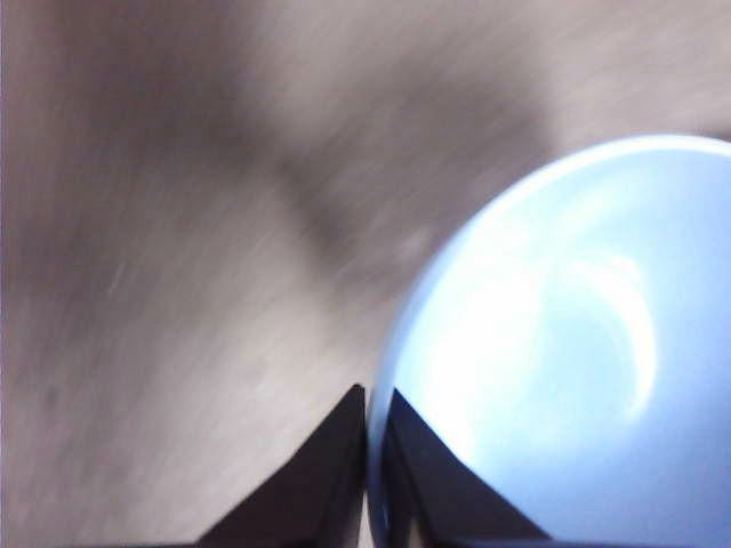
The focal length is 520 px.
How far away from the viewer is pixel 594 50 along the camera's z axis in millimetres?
279

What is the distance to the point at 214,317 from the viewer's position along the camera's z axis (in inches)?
8.62

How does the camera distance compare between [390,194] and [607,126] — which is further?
[607,126]

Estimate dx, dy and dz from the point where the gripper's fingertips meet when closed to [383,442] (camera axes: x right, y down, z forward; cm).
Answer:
(0.1, 0.3, -2.1)

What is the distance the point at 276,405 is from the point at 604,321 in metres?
0.137

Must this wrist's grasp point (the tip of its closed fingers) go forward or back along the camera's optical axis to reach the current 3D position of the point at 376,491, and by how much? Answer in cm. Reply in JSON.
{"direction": "back", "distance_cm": 2.0}

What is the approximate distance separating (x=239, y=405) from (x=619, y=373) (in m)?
0.149

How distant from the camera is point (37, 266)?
20.0 cm

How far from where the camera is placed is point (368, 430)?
0.104 meters

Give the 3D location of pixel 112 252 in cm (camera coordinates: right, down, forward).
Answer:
(-10.4, -0.9, 20.7)

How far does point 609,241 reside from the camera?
166 mm

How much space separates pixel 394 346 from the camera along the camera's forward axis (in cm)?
11.8

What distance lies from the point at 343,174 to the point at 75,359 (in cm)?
13.3

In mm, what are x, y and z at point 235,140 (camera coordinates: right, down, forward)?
(-59, -57, 222)

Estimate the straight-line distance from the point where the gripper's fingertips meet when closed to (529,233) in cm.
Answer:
7.3

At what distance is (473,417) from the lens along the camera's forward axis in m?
0.167

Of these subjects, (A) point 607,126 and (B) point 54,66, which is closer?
(B) point 54,66

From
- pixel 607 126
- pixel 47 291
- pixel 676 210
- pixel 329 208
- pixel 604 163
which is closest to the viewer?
pixel 604 163

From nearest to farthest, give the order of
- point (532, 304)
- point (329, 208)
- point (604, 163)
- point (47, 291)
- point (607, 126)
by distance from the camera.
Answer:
point (604, 163) → point (532, 304) → point (47, 291) → point (329, 208) → point (607, 126)

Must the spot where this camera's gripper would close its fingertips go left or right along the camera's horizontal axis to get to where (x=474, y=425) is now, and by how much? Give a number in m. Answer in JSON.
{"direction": "right", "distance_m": 0.031}

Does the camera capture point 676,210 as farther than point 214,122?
No

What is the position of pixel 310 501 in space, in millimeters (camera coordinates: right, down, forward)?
(-9, 33, 75)

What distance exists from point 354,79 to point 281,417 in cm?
15.6

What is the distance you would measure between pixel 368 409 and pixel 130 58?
0.181 meters

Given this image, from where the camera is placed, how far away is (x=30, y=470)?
19.8cm

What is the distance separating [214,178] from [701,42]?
289 millimetres

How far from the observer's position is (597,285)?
0.174 metres
